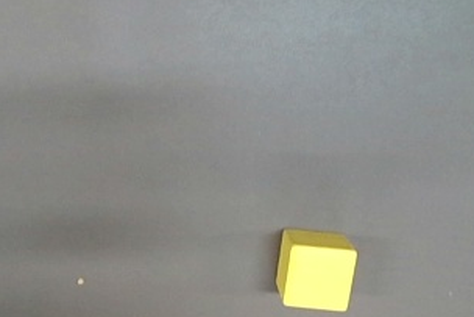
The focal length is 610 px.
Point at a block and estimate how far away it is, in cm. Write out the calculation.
Position in the image: (318, 272)
Edge pixels: (276, 267), (354, 274)
Size in the image = √((354 − 276)² + (274 − 267)²) = 78 px
True size ≈ 5.9 cm
Distance = focal length × true size / size in the image = 610 × 5.9 / 78 = 46.1 cm
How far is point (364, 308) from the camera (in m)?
0.51
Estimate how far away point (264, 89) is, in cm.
46.3
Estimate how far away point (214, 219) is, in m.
0.49
